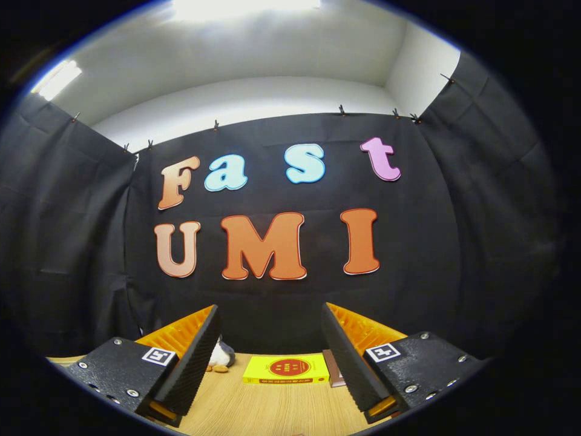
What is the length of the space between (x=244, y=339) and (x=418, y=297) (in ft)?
2.55

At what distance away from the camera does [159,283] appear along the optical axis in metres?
0.82

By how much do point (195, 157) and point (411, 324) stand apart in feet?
4.77

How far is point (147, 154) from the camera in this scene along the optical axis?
1.06 meters

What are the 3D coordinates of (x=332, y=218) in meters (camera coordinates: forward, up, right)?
(0.798, -0.003, 0.172)

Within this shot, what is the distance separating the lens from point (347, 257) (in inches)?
29.62

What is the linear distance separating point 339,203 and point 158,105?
6.430 ft

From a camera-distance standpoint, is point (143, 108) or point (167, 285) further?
point (143, 108)

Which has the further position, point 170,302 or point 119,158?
point 119,158

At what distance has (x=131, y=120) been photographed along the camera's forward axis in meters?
1.30

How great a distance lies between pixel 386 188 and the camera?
812 mm

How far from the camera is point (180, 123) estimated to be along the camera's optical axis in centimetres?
118.7

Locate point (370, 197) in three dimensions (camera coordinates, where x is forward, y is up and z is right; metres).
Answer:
(0.807, 0.102, 0.344)

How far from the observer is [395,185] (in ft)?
2.66

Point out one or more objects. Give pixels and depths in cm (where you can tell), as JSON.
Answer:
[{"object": "wooden table", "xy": [262, 411]}, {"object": "flat yellow box", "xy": [286, 369], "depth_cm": 44.0}]

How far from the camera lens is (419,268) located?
0.70 meters

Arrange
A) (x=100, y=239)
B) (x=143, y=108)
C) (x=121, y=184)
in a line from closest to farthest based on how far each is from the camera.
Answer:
(x=100, y=239) → (x=121, y=184) → (x=143, y=108)

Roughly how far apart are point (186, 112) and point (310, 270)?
159.2 centimetres
